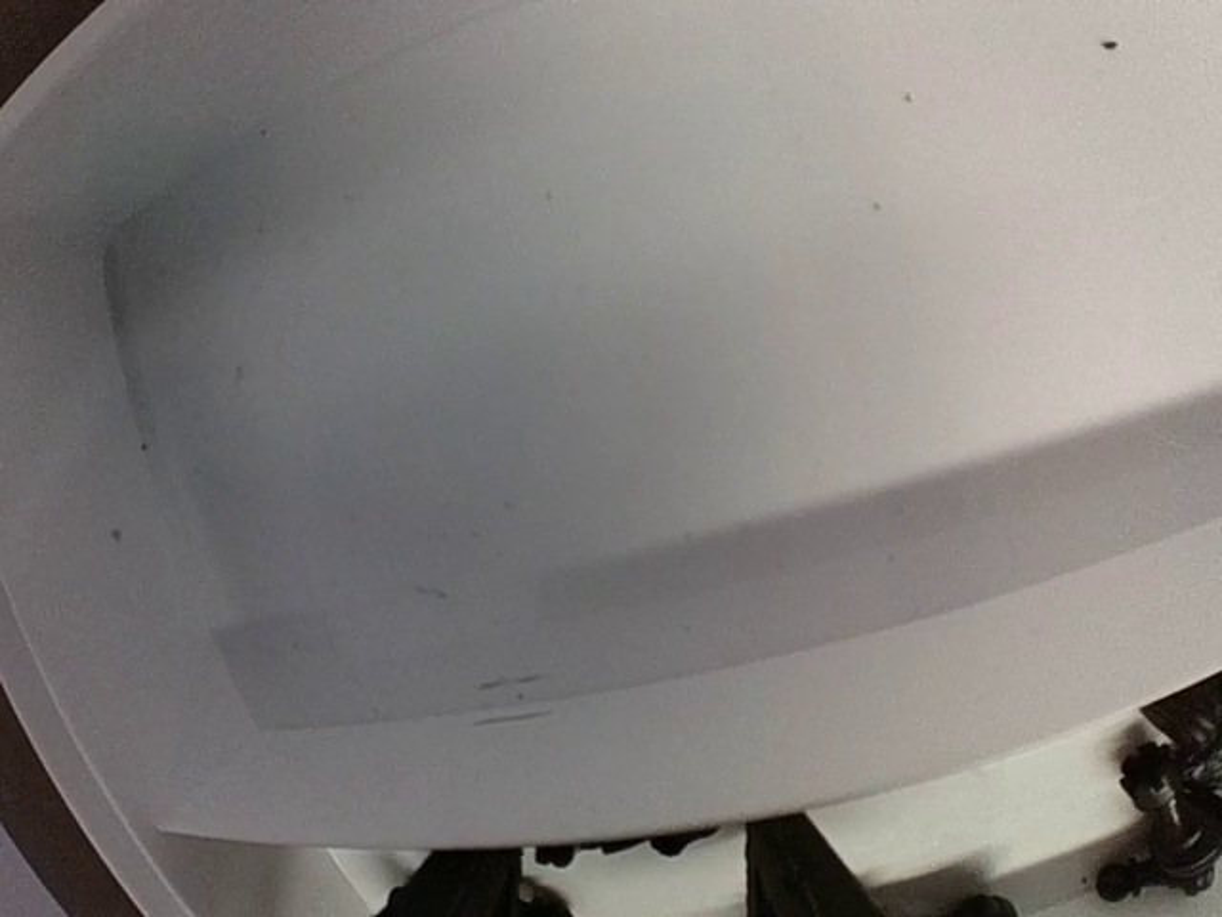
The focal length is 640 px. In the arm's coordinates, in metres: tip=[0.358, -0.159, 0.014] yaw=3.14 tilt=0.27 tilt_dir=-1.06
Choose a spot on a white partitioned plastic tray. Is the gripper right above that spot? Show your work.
White partitioned plastic tray: pixel (562, 421)
Going straight down, the gripper lands at: (637, 802)
Offset right in the image ≈ -0.010 m
Offset up in the image ≈ 0.062 m
Image right, in the arm's axes = (cos(yaw), sin(yaw)) = (cos(3.14), sin(3.14)) = (-1.000, 0.002)
Image up, in the arm's axes = (-sin(yaw), cos(yaw)) = (-0.002, -1.000)
Move = offset right · image right + offset up · image up = -0.010 · (-1.000, 0.002) + 0.062 · (-0.002, -1.000) = (0.010, -0.062) m
New position = tip + move = (0.358, -0.159) + (0.010, -0.062) = (0.368, -0.221) m
Distance to move = √(0.010² + (-0.062)²) = 0.063 m
Lined up (within 0.02 m)? 0.063 ≥ 0.02, so no
